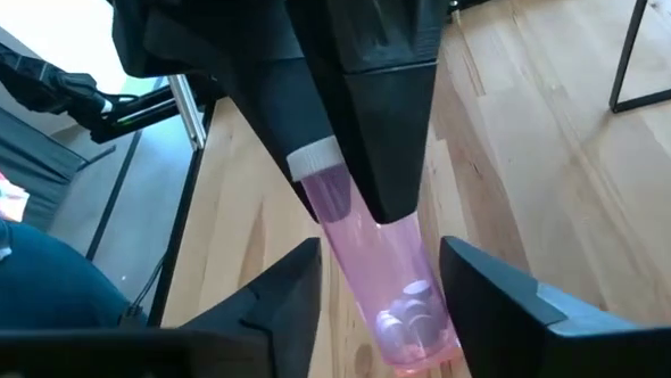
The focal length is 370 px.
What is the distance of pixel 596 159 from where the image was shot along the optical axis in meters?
0.325

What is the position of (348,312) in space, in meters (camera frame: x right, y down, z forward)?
(0.013, 0.116, 0.346)

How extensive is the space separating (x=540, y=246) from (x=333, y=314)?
19.6 cm

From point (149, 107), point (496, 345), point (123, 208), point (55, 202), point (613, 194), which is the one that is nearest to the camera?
point (496, 345)

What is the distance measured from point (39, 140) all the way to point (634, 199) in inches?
107.77

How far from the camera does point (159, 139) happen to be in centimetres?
222.5

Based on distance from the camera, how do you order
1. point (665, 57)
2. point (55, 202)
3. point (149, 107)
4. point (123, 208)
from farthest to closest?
point (55, 202) → point (123, 208) → point (149, 107) → point (665, 57)

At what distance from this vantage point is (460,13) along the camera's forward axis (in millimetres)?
506

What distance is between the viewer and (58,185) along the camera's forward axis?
223.0 cm

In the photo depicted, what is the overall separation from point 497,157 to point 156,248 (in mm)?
1708

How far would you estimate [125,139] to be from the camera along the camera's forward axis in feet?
7.852

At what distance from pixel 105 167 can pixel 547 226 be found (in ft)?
8.356

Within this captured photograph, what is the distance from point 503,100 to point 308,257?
385 mm

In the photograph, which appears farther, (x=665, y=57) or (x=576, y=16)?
(x=576, y=16)

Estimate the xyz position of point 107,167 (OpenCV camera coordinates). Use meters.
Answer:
(-1.385, -0.128, 2.291)

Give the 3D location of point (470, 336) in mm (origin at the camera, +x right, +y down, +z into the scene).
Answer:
(32, 35, 85)

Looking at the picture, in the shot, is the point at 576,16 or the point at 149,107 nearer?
the point at 576,16

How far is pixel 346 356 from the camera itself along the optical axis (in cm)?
32.6

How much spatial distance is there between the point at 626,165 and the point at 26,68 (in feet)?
2.689

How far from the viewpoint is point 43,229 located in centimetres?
208.6

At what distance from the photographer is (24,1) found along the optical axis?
6.953ft

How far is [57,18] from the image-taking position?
2.255 metres

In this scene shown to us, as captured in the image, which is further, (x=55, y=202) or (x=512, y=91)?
(x=55, y=202)
